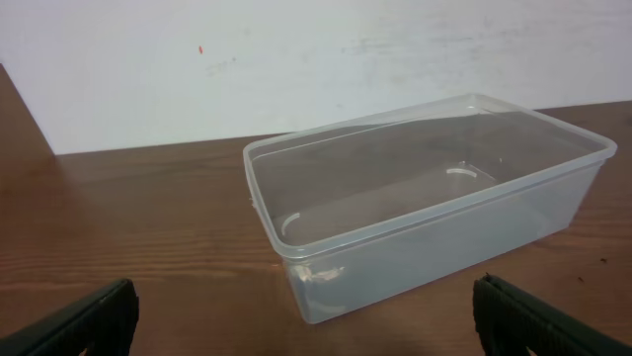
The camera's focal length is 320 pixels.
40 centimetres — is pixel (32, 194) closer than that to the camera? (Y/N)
N
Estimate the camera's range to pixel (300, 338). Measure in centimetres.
around 26.0 centimetres
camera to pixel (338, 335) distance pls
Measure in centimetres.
around 25.9 centimetres
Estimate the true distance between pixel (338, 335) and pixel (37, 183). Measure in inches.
around 23.3 inches
